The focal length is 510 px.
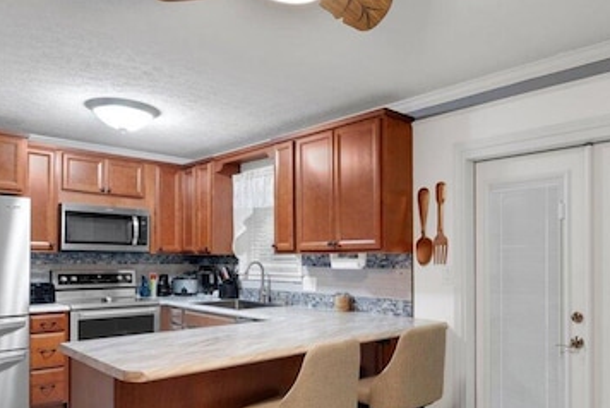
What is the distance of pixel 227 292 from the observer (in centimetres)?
517

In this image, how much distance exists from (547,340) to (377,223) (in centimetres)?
128

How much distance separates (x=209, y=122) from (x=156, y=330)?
213cm

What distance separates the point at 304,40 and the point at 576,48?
1403 mm

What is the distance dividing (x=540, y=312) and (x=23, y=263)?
3.74 meters

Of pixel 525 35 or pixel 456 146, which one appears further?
pixel 456 146

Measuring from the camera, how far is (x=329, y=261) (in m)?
4.21

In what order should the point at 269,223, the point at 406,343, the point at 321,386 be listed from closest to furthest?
the point at 321,386 → the point at 406,343 → the point at 269,223

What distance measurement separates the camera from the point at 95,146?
5.24 m

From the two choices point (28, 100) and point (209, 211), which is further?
point (209, 211)

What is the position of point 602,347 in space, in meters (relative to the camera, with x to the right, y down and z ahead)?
(1.62, 0.77, 2.53)

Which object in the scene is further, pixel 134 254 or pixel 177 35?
pixel 134 254

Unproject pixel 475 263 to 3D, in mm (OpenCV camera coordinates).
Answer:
(1112, 385, 3186)

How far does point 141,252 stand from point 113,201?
2.12 ft

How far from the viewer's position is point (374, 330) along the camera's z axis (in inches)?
114

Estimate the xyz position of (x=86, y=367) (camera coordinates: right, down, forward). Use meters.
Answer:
(-0.96, 0.74, 2.36)

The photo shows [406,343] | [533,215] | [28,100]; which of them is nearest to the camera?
[406,343]

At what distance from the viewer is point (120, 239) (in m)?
5.07

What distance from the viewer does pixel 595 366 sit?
2.55m

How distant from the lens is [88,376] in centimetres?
234

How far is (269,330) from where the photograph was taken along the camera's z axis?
115 inches

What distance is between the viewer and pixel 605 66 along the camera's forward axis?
257cm

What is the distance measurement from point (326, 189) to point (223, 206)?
5.59 ft
